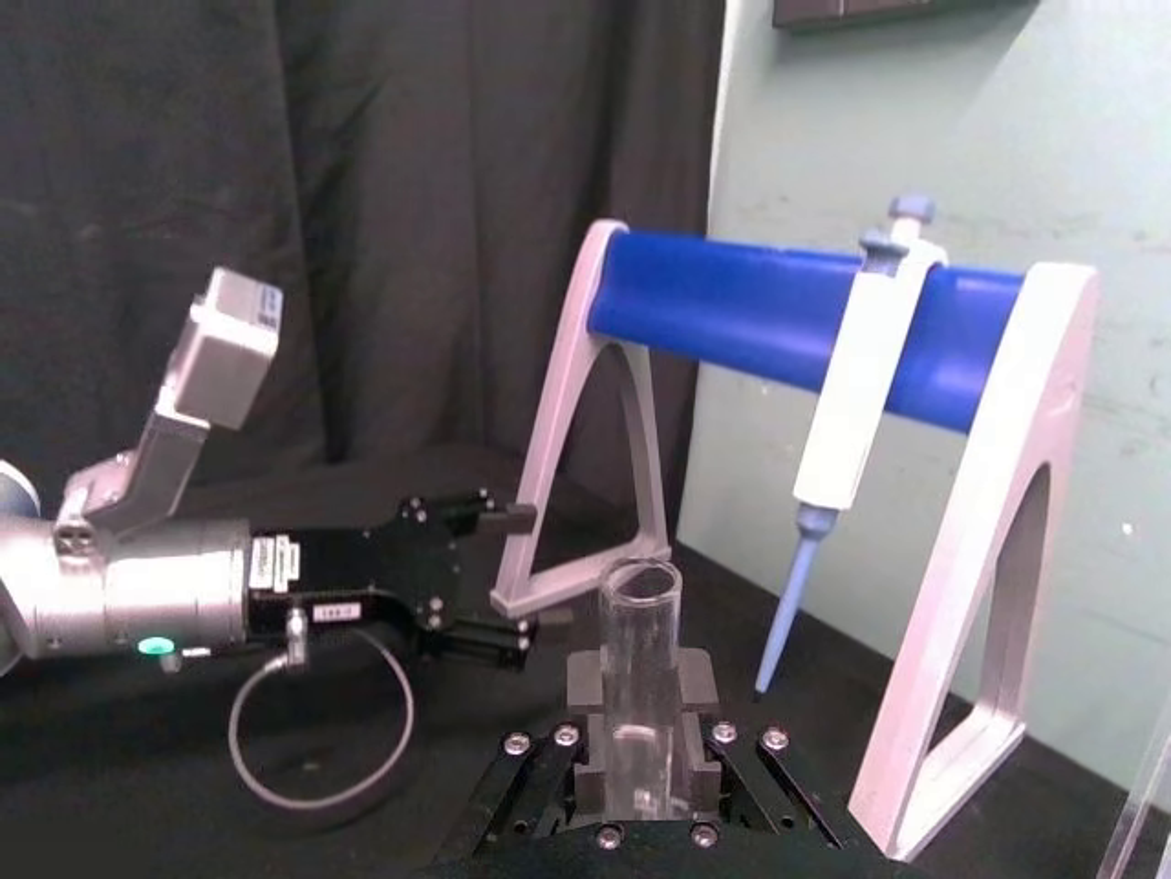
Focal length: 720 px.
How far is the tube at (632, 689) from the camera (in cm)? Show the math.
Actual size: about 1.5 cm
Opposite edges: (603, 689), (680, 689)
Size in pixels = 680 - 603 = 77 px
Distance = focal length * actual size / size in pixels = 720 * 1.5 / 77 = 14.0 cm
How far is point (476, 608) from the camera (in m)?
0.541
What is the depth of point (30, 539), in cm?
28.9
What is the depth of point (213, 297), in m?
0.243
